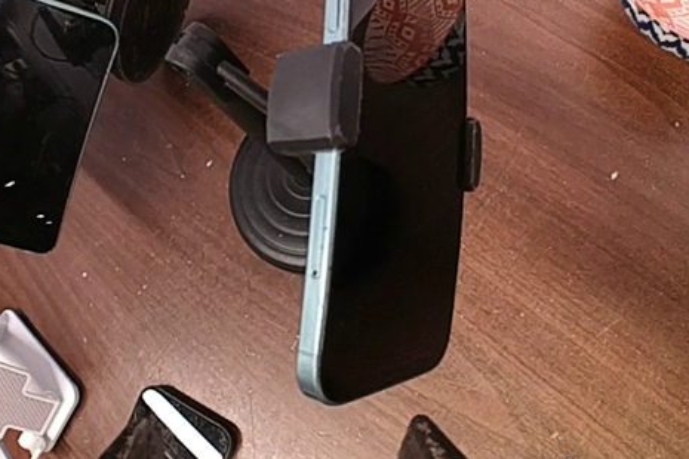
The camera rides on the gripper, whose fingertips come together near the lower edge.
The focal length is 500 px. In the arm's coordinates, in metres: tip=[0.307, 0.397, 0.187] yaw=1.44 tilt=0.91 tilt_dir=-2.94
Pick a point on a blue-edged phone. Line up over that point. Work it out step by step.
Blue-edged phone: pixel (384, 248)
Going straight down, the gripper lands at: (409, 404)
Gap right in the picture ≈ 0.019 m, after correcting for the viewing angle (in raw pixels, the point is left of the landing spot)
Gap up in the picture ≈ 0.047 m
Picture right, in the arm's axes = (cos(yaw), sin(yaw)) = (cos(1.44), sin(1.44)) = (0.130, 0.991)
Picture up, in the arm's axes = (-sin(yaw), cos(yaw)) = (-0.991, 0.130)
Move = gap right · picture right + gap up · picture up = 0.019 · (0.130, 0.991) + 0.047 · (-0.991, 0.130) = (-0.044, 0.025) m
New position = tip + move = (0.307, 0.397) + (-0.044, 0.025) = (0.263, 0.422) m
Length of the move = √((-0.044)² + 0.025²) = 0.051 m
Lined up before the move (within 0.02 m)? 0.051 ≥ 0.02, so no
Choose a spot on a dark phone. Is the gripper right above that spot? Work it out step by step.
Dark phone: pixel (45, 55)
Going straight down, the gripper lands at: (409, 404)
Gap right in the picture ≈ -0.134 m
Gap up in the picture ≈ 0.163 m
Picture right, in the arm's axes = (cos(yaw), sin(yaw)) = (cos(1.44), sin(1.44)) = (0.130, 0.991)
Picture up, in the arm's axes = (-sin(yaw), cos(yaw)) = (-0.991, 0.130)
Move = gap right · picture right + gap up · picture up = -0.134 · (0.130, 0.991) + 0.163 · (-0.991, 0.130) = (-0.179, -0.112) m
New position = tip + move = (0.307, 0.397) + (-0.179, -0.112) = (0.128, 0.285) m
Length of the move = √((-0.179)² + (-0.112)²) = 0.211 m
Lined up (within 0.02 m)? 0.211 ≥ 0.02, so no
